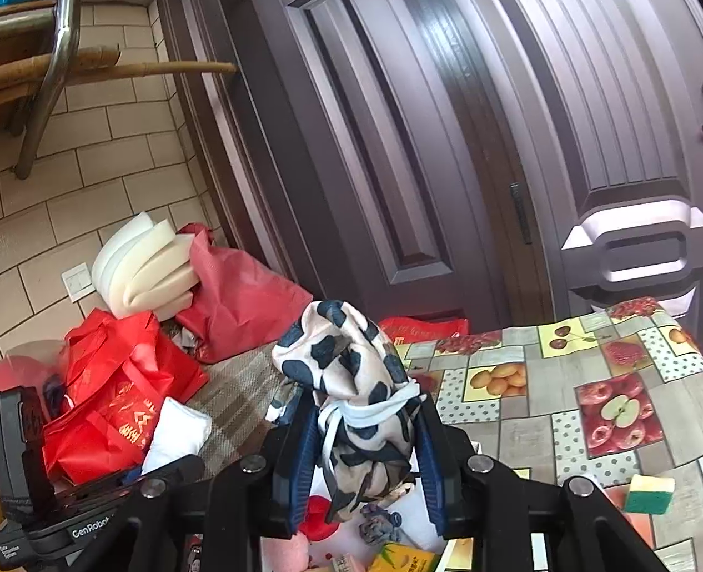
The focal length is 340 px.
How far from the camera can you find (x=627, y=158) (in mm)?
624

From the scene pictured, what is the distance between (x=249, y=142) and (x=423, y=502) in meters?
0.976

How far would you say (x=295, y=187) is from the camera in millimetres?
978

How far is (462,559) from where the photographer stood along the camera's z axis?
281mm

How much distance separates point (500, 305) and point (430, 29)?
0.777m

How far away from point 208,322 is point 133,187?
0.525 meters

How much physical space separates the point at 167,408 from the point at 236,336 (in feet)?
1.885

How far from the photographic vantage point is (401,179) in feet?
3.111

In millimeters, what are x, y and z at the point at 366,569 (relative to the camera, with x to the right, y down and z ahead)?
(14, 336, 305)

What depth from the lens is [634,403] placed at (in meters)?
0.359

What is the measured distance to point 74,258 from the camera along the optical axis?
0.706 m

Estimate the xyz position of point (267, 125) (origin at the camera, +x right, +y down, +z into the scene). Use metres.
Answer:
(-0.248, -0.471, 0.906)

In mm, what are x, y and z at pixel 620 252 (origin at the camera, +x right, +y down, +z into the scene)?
(730, -108, 719)

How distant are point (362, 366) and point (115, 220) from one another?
104.5cm

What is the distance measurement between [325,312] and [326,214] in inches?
39.89

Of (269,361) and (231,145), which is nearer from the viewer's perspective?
(269,361)

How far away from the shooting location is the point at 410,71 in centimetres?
79.8

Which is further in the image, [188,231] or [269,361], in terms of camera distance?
[188,231]

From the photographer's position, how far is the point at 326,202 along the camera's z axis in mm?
1092

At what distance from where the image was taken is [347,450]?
0.091 meters

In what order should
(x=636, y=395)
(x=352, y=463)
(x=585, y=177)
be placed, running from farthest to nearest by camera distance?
(x=585, y=177) > (x=636, y=395) > (x=352, y=463)

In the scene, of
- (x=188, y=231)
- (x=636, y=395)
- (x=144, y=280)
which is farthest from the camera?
(x=188, y=231)

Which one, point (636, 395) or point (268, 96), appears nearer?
point (636, 395)
